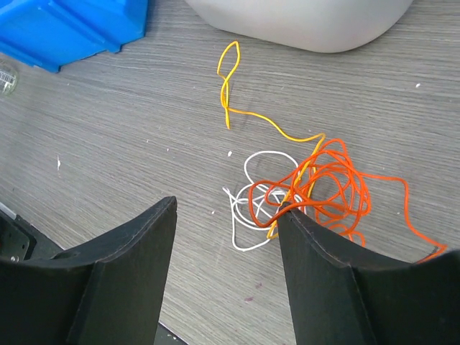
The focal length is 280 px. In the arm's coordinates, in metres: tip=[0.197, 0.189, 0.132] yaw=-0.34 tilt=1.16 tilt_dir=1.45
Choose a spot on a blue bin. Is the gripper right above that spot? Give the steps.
Blue bin: pixel (47, 34)
Spot straight below the gripper: (287, 219)
Error right in the picture ≈ -0.285 m
Error up in the picture ≈ 0.241 m
Picture right, in the arm's axes = (cos(yaw), sin(yaw)) = (cos(-0.34), sin(-0.34)) = (0.943, -0.333)
Picture up, in the arm's axes = (-sin(yaw), cos(yaw)) = (0.333, 0.943)
Move = error right × picture right + error up × picture up = -0.285 × (0.943, -0.333) + 0.241 × (0.333, 0.943) = (-0.189, 0.322) m
New position = tip + move = (0.197, 0.189) + (-0.189, 0.322) = (0.008, 0.511) m
Length of the move = √((-0.189)² + 0.322²) = 0.373 m
Lined up (within 0.02 m)? 0.373 ≥ 0.02, so no
